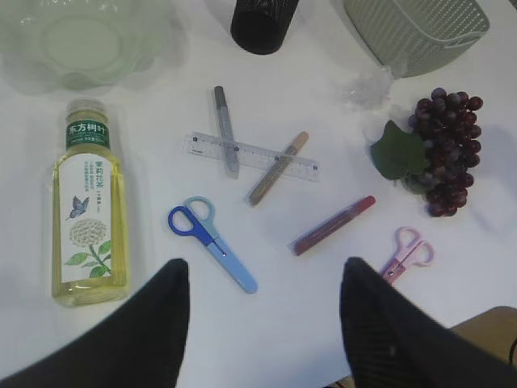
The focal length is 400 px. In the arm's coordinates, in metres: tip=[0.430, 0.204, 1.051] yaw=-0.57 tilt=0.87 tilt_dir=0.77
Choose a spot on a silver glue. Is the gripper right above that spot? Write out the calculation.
Silver glue: pixel (224, 130)
Spot straight below the gripper: (178, 351)
Error right in the picture ≈ 0.029 m
Error up in the picture ≈ 0.249 m
Picture right, in the arm's axes = (cos(yaw), sin(yaw)) = (cos(-0.57), sin(-0.57)) = (0.842, -0.540)
Picture up, in the arm's axes = (-sin(yaw), cos(yaw)) = (0.540, 0.842)
Move = error right * picture right + error up * picture up = 0.029 * (0.842, -0.540) + 0.249 * (0.540, 0.842) = (0.159, 0.194) m
New position = tip + move = (0.430, 0.204) + (0.159, 0.194) = (0.589, 0.398) m
Distance to move = sqrt(0.159^2 + 0.194^2) = 0.251 m
Lined up (within 0.02 m)? 0.251 >= 0.02, so no
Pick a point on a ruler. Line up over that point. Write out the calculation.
Ruler: pixel (251, 156)
Spot straight below the gripper: (178, 351)
Error right in the picture ≈ 0.063 m
Error up in the picture ≈ 0.215 m
Picture right, in the arm's axes = (cos(yaw), sin(yaw)) = (cos(-0.57), sin(-0.57)) = (0.842, -0.540)
Picture up, in the arm's axes = (-sin(yaw), cos(yaw)) = (0.540, 0.842)
Move = error right * picture right + error up * picture up = 0.063 * (0.842, -0.540) + 0.215 * (0.540, 0.842) = (0.169, 0.147) m
New position = tip + move = (0.430, 0.204) + (0.169, 0.147) = (0.599, 0.351) m
Distance to move = sqrt(0.169^2 + 0.147^2) = 0.224 m
Already lined up (within 0.02 m)? 0.224 >= 0.02, so no
